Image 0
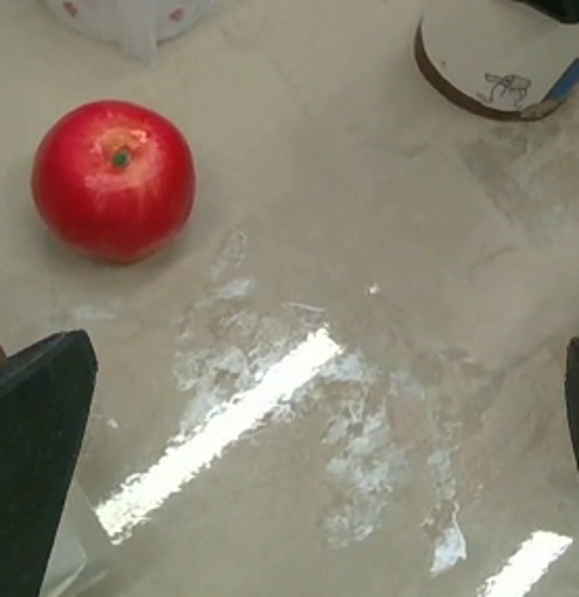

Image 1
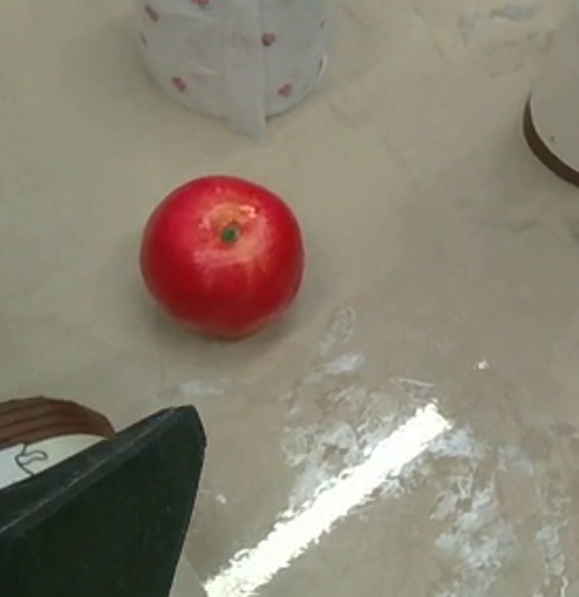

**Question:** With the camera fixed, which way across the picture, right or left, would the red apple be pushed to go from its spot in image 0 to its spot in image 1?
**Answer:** right

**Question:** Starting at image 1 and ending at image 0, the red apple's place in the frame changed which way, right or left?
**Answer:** left

